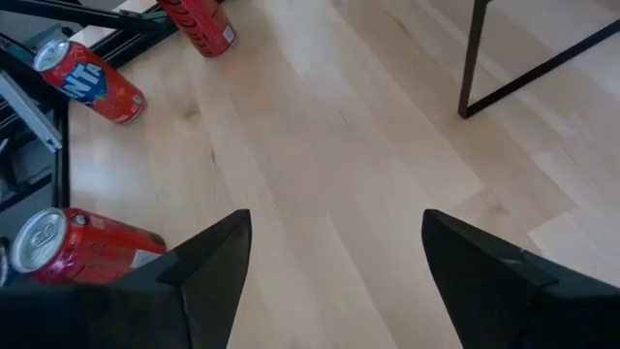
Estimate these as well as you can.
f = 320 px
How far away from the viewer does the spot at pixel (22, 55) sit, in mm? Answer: 527 mm
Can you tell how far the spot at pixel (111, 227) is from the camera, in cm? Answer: 29.7 cm
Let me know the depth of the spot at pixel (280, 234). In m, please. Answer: 0.329 m
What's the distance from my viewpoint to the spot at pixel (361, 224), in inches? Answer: 12.1 in
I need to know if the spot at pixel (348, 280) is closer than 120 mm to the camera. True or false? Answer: false
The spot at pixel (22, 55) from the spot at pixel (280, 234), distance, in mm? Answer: 558 mm
